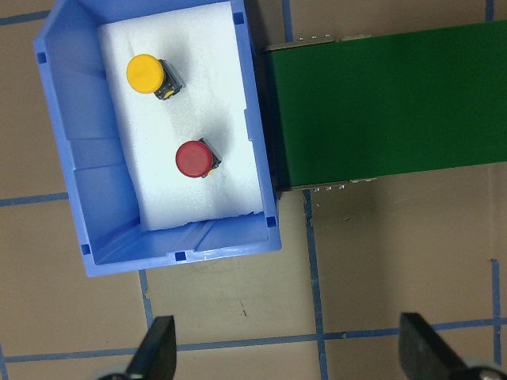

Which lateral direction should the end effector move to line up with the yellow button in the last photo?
left
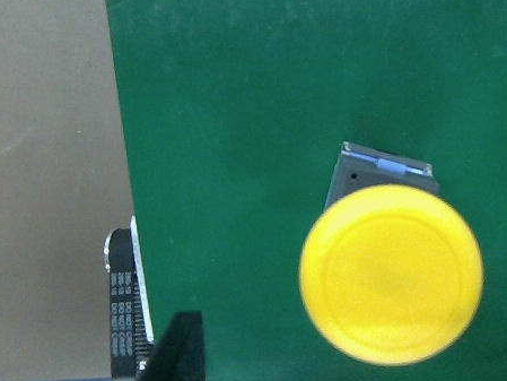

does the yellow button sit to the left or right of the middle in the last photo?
right
